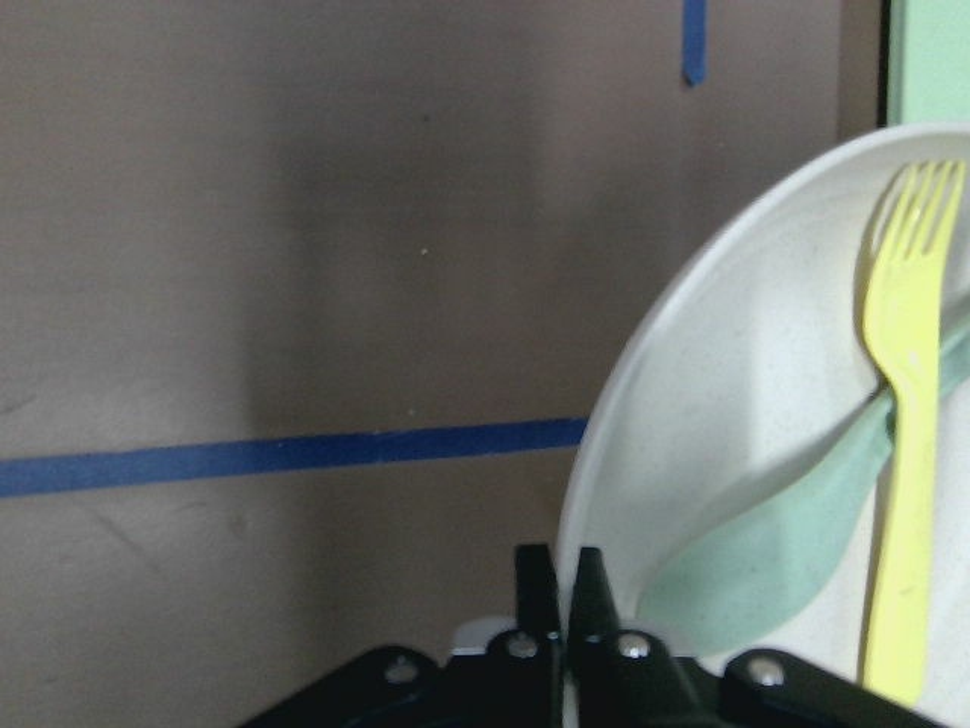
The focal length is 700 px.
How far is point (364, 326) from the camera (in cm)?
22.6
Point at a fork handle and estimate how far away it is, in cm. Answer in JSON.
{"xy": [894, 658], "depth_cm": 20.7}
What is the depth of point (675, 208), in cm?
26.5
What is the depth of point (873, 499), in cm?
20.2
